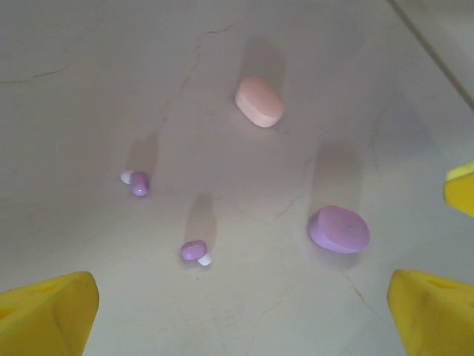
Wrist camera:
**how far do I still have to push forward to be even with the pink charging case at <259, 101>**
0.251 metres or so.

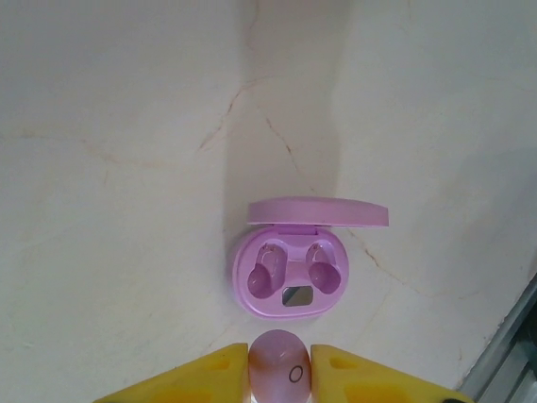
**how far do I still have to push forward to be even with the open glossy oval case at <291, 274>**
0.067 metres or so.

